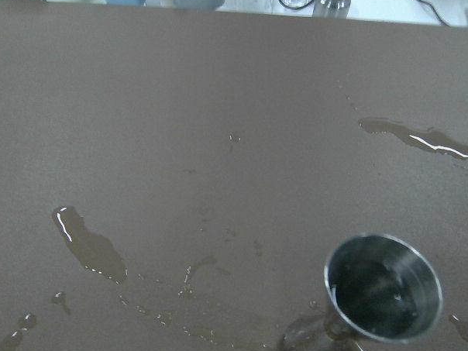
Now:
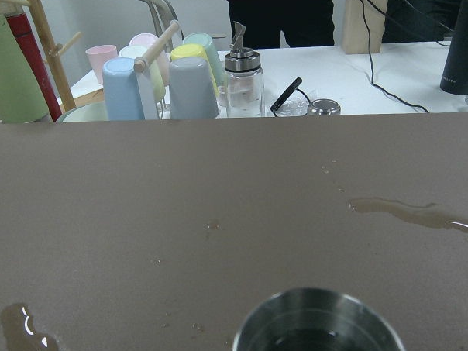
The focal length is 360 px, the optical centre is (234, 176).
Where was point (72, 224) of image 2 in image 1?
[97, 128]
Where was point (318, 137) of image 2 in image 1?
[332, 45]
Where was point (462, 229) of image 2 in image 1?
[454, 156]
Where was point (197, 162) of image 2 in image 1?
[212, 65]
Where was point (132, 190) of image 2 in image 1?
[150, 94]
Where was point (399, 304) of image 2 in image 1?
[394, 219]
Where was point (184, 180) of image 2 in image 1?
[201, 86]
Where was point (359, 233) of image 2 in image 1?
[367, 153]
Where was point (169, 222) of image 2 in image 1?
[192, 132]
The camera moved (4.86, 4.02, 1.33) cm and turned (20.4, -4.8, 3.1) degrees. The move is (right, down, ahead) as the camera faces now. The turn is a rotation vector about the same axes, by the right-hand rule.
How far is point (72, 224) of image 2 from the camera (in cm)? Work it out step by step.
Match in image 1: (97, 128)
Lens distortion: small
Corrected for the turn = (97, 128) rotated by (-20.4, 4.8, -3.1) degrees = (130, 264)
Disparity in x = 130 - 72 = 58 px
Pixels from centre = 130 - 234 = -104 px
Depth = (focal length × move right - pixels from centre × move ahead) / disparity = (360 × 4.86 - (-104) × 1.33) / 58 = (1749.6 - (-138.32)) / 58 = 1887.92 / 58 = 32.6 cm
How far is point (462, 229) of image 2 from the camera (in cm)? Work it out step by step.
Match in image 1: (454, 156)
Lens distortion: small
Corrected for the turn = (454, 156) rotated by (-20.4, 4.8, -3.1) degrees = (510, 276)
Disparity in x = 510 - 462 = 48 px
Pixels from centre = 510 - 234 = 276 px
Depth = (focal length × move right - pixels from centre × move ahead) / disparity = (360 × 4.86 - 276 × 1.33) / 48 = (1749.6 - 367.08) / 48 = 1382.52 / 48 = 28.8 cm
